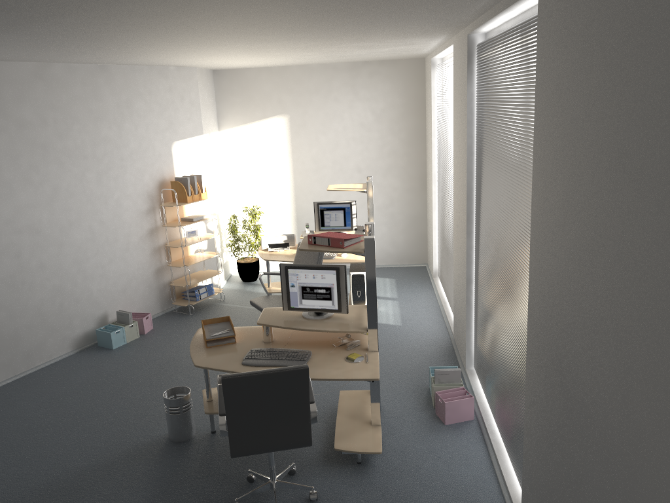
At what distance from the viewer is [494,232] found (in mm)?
4121

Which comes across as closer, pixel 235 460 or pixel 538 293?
pixel 538 293

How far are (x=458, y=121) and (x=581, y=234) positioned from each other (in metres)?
3.16

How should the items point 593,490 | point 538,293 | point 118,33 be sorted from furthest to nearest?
1. point 118,33
2. point 538,293
3. point 593,490

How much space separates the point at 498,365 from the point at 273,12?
2.79m

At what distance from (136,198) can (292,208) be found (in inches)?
99.6

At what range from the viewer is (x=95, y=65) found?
20.3 ft

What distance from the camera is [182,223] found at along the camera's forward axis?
7.07m

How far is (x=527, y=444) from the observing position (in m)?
3.14

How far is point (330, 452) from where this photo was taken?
13.9ft

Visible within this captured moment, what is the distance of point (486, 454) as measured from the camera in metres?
4.11

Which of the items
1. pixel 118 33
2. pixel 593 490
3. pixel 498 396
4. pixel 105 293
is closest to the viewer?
pixel 593 490

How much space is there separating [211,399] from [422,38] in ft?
12.0

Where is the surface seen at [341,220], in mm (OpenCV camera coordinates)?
(75, -376, 7029)

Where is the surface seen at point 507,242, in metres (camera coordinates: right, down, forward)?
(1.11, -0.06, 3.75)

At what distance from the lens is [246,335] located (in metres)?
4.56

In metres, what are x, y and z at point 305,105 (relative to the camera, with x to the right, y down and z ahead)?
(-0.42, -2.08, 8.29)

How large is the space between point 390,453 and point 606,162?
2.89m

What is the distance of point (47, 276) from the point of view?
5.92 m

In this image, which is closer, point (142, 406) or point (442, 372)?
point (442, 372)

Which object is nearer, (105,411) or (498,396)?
(498,396)

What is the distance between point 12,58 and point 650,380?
556 cm

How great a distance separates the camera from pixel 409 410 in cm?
474
